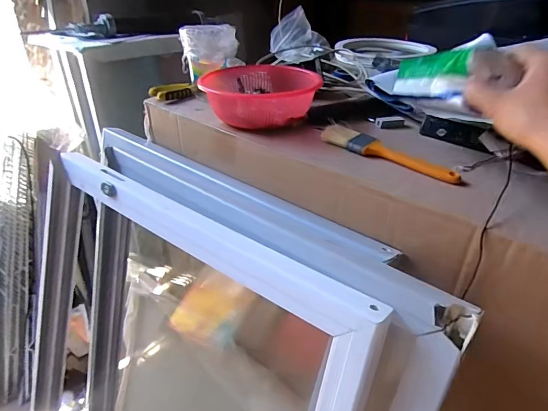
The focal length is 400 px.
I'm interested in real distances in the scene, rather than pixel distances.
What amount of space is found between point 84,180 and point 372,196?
459mm

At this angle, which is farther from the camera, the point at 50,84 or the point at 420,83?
the point at 50,84

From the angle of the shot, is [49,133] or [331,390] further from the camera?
[49,133]

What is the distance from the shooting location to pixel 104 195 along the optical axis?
609mm

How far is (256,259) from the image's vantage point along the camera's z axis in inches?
18.59

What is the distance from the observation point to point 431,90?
43.1cm

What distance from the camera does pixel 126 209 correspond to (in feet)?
1.887

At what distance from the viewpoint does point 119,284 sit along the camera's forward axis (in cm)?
74.6

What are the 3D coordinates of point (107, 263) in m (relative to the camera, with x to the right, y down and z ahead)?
(-0.301, 0.106, 0.721)

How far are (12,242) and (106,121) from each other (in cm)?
54.5

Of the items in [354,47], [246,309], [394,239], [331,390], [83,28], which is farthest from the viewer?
[246,309]

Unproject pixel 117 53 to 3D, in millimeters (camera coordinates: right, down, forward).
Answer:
(-494, -481, 1257)

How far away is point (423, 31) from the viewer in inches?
56.39

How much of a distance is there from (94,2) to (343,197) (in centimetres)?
138.7

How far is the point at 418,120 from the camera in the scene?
58.7 cm

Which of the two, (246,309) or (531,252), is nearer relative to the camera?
(531,252)

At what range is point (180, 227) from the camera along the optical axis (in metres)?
0.520

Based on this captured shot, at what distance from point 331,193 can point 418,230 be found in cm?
10.7

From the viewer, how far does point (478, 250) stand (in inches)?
15.48

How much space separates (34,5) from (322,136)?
1.331 meters

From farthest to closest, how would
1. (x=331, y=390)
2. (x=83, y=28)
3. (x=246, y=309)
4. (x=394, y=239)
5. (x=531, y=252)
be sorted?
(x=246, y=309) → (x=83, y=28) → (x=394, y=239) → (x=331, y=390) → (x=531, y=252)

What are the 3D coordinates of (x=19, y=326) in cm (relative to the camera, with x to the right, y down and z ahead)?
(-97.9, 46.5, 152.5)

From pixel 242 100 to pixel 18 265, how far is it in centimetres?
130.4
